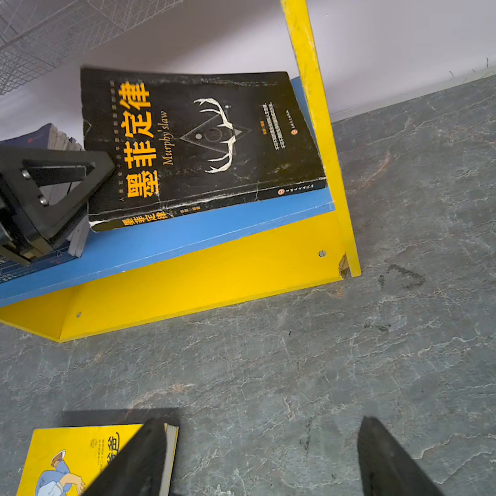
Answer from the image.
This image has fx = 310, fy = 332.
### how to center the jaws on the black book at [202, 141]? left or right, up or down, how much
Translate 5.0 centimeters left and 5.3 centimeters up.

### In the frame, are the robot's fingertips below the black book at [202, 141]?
Yes.

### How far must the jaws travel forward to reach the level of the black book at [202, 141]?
Still 24.4 centimeters.

